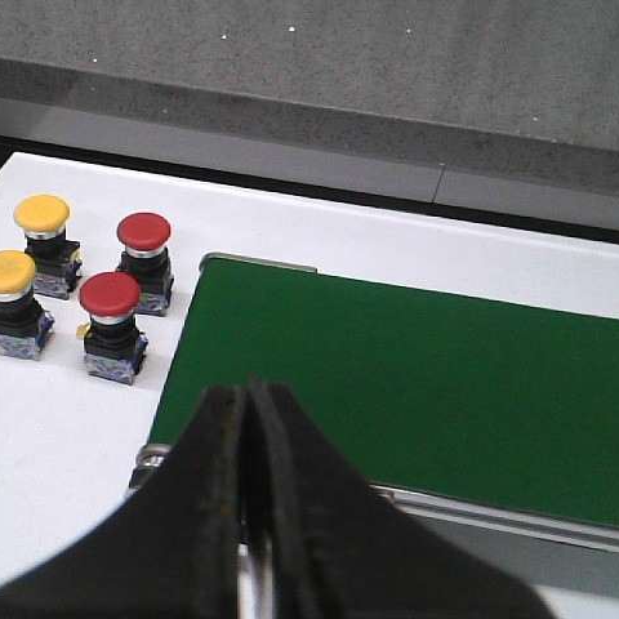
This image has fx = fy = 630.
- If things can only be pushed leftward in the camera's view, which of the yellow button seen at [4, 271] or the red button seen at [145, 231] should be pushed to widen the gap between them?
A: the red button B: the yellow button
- B
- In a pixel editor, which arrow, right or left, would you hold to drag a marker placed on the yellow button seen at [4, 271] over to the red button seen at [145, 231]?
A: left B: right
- B
